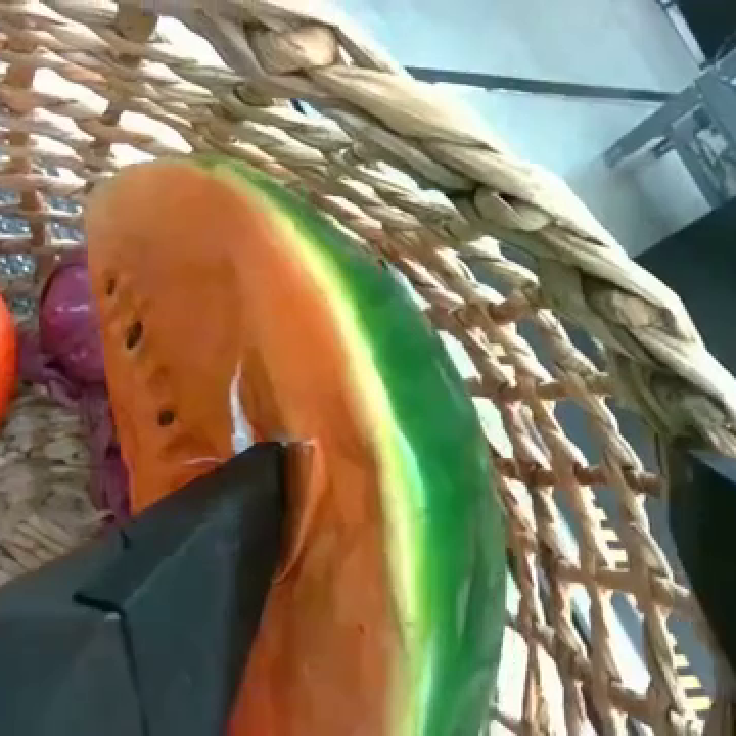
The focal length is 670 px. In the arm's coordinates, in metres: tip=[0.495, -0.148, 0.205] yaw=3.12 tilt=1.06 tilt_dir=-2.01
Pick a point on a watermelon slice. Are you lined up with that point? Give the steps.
Watermelon slice: pixel (313, 442)
Going straight down, the gripper lands at: (488, 481)
Gap right in the image ≈ -0.029 m
Gap up in the image ≈ 0.001 m
Image right, in the arm's axes = (cos(yaw), sin(yaw)) = (cos(3.12), sin(3.12)) = (-1.000, 0.022)
Image up, in the arm's axes = (-sin(yaw), cos(yaw)) = (-0.022, -1.000)
Move = gap right * image right + gap up * image up = -0.029 * (-1.000, 0.022) + 0.001 * (-0.022, -1.000) = (0.029, -0.002) m
Goal = tip + move = (0.495, -0.148) + (0.029, -0.002) = (0.524, -0.150) m
Distance to move = sqrt(0.029^2 + (-0.002)^2) = 0.029 m
Lined up (within 0.02 m)? 0.029 >= 0.02, so no
